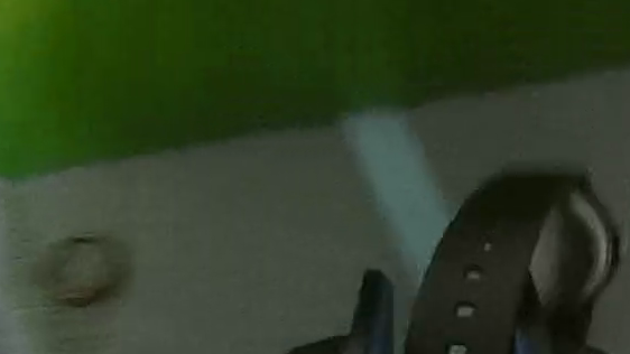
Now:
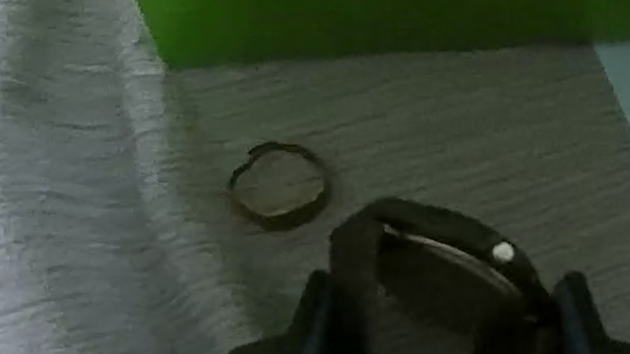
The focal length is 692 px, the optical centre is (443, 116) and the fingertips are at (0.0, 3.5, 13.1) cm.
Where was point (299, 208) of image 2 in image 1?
[95, 288]
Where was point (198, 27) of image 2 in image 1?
[19, 148]
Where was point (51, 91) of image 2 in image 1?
out of view
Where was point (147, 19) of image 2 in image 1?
out of view
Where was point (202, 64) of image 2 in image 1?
[28, 174]
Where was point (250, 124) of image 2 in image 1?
[64, 220]
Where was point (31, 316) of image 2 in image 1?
out of view
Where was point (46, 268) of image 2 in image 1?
out of view
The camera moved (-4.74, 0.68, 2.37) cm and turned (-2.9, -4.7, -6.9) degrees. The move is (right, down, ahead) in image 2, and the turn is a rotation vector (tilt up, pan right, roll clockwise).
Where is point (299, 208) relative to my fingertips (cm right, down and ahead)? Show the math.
Same point in image 1: (95, 288)
Lens distortion: too large to triangulate
Depth ≈ 13.6 cm
Right of the camera = (x - centre x) · depth / focal length = (299 - 443) · 13.6 / 692 = -2.8 cm
Down from the camera = (y - centre y) · depth / focal length = (208 - 116) · 13.6 / 692 = 1.8 cm
Offset = (right, down, depth) - fingertips = (-2.8, 1.8, 13.6) - (0.0, 3.5, 13.1) = (-2.8, -1.7, 0.5) cm
Would closing now pinch that exact spot? maybe
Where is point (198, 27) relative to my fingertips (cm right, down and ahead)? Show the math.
Same point in image 1: (19, 148)
Lens distortion: too large to triangulate
Depth ≈ 14.1 cm
Right of the camera ≈ -5.2 cm
Down from the camera ≈ -1.9 cm
Offset = (right, down, depth) - fingertips = (-5.2, -1.9, 14.1) - (0.0, 3.5, 13.1) = (-5.2, -5.4, 1.0) cm
Would closing now pinch that exact spot? no
